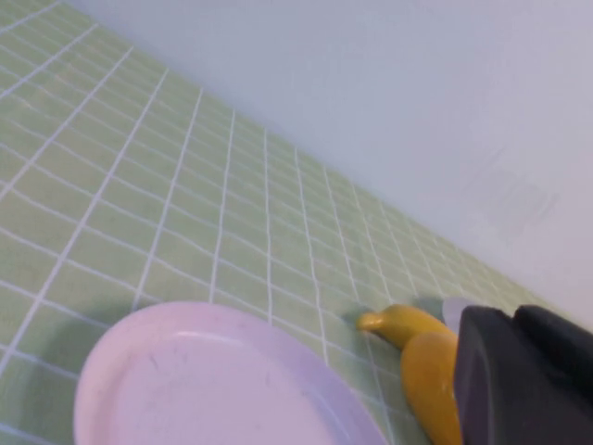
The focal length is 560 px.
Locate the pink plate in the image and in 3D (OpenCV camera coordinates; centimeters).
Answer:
(213, 379), at (-4.5, 8.5, 31.7)

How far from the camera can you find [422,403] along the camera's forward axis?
1.281ft

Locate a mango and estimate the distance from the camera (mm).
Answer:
(432,379), 391 mm

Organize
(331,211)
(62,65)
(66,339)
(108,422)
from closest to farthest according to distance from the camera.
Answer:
(108,422) → (66,339) → (62,65) → (331,211)

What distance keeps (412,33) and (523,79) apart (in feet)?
0.520

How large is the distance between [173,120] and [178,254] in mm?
236

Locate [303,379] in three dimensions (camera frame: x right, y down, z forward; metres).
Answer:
(0.007, 0.094, 0.354)

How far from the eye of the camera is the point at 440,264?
717mm

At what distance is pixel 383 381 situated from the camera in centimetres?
42.1

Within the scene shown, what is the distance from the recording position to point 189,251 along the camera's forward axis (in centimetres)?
41.1

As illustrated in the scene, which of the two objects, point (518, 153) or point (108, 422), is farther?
point (518, 153)

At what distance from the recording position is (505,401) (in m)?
0.075

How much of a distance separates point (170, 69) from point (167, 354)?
500 millimetres

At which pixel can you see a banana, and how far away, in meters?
(397, 324), 0.468 meters

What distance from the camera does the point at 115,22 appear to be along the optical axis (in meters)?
0.695

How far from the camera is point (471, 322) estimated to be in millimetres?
105

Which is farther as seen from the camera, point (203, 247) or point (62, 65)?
point (62, 65)

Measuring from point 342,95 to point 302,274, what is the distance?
0.337 meters

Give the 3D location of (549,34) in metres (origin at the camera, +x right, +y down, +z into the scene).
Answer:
(0.316, -0.241, 0.695)

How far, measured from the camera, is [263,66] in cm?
71.8
